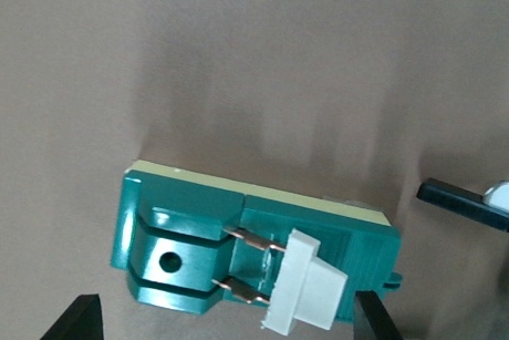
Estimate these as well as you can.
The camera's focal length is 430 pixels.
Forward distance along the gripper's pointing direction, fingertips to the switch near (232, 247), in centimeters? That'd be 0.6 centimeters.
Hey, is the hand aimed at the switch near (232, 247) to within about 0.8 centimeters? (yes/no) no
